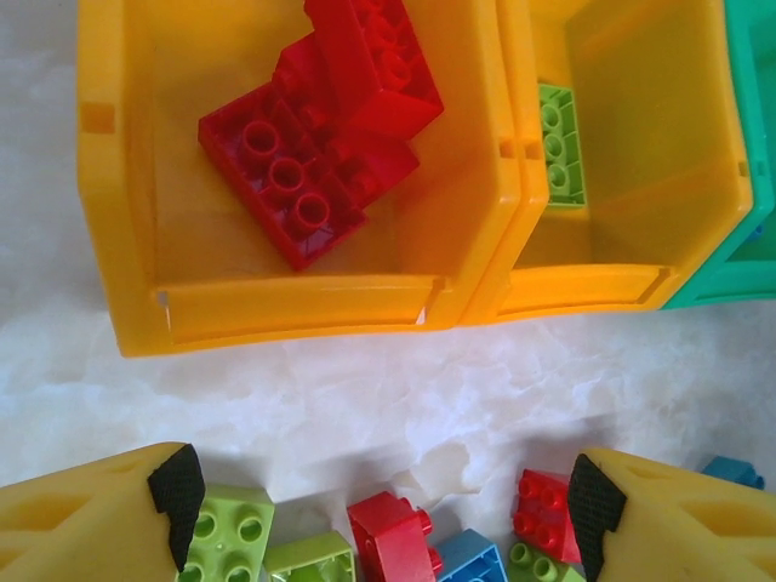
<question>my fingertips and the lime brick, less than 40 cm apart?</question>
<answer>yes</answer>
